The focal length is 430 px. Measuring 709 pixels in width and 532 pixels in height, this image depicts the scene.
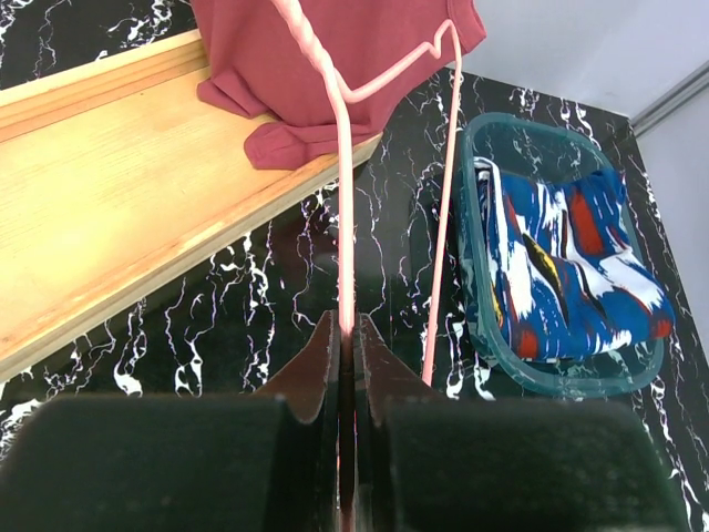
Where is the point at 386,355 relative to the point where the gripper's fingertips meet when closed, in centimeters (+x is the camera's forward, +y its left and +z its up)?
(-4.6, -0.9, -0.1)

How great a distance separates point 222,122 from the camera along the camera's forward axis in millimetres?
536

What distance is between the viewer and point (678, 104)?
2.477 feet

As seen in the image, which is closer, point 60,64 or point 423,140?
point 60,64

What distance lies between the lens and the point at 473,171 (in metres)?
0.53

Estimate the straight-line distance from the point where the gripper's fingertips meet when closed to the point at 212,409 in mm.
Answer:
117

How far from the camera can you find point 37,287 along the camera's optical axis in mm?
406

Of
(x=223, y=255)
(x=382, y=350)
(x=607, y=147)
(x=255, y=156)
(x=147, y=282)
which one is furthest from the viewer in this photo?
(x=607, y=147)

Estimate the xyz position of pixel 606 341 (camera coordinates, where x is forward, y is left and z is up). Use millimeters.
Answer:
(490, -286, -82)

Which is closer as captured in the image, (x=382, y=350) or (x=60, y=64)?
(x=382, y=350)

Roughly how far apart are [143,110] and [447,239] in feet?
1.35

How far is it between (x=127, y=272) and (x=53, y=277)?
87mm

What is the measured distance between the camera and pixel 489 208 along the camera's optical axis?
52.0cm

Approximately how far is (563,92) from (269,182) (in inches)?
22.76

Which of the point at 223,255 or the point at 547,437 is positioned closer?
the point at 547,437

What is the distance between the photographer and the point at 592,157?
24.40 inches

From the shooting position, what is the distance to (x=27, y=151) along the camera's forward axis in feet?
1.48

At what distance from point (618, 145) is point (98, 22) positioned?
845 mm

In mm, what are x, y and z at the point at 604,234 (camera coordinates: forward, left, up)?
(568, -329, 47)

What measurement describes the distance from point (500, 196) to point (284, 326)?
0.987 ft

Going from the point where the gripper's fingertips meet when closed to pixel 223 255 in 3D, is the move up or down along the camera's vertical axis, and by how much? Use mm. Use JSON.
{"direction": "up", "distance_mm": 35}

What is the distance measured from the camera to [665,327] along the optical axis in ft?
1.63

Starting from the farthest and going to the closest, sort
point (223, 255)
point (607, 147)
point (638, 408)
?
point (607, 147)
point (638, 408)
point (223, 255)

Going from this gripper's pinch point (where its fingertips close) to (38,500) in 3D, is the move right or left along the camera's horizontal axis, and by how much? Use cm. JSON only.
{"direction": "left", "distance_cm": 2.0}

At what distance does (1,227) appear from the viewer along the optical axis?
416 mm

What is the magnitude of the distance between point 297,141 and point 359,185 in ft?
0.33

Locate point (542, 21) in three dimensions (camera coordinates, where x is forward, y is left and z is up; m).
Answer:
(0.640, -0.279, 0.372)
